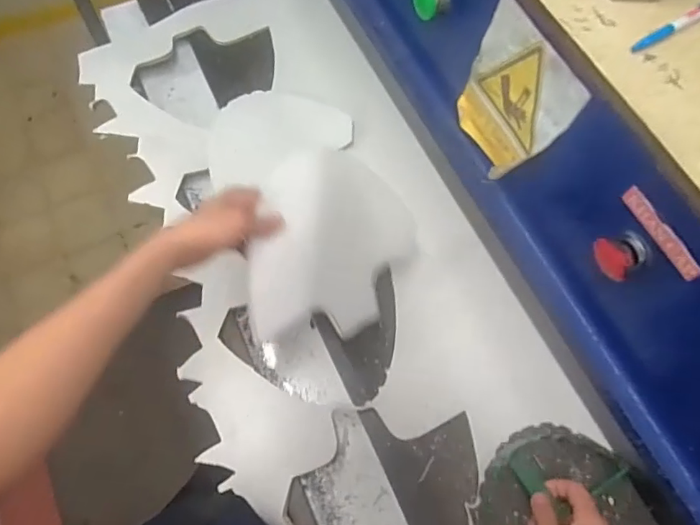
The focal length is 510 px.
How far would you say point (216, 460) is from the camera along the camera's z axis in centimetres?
60.9

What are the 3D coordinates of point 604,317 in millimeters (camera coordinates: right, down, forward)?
(255, 55, 532)

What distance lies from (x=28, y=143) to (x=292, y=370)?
1.699 m

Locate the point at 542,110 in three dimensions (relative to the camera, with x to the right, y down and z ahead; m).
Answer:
(0.175, -0.138, 0.474)

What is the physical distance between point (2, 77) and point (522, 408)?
2113 millimetres

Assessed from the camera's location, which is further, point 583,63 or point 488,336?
point 488,336

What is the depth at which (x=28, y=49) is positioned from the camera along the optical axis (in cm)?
187.3

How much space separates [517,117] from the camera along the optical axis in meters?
0.510

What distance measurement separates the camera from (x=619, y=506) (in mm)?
604

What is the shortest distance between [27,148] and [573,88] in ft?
6.423

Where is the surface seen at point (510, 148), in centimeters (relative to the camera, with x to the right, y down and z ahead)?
(16.8, -12.0, 54.5)

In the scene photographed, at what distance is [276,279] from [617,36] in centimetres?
38.2

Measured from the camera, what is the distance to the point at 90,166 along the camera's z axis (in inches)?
72.49

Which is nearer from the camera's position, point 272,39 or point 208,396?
point 208,396

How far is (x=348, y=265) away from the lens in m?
0.597

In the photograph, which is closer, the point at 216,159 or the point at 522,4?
the point at 522,4

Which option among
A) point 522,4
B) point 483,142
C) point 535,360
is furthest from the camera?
point 535,360

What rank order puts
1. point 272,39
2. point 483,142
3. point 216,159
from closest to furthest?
point 483,142 < point 216,159 < point 272,39

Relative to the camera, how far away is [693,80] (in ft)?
1.398

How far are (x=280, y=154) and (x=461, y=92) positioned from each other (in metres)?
0.267

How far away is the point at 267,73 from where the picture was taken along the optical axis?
0.791 metres

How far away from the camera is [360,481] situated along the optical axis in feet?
2.029

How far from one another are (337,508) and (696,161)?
0.501 meters
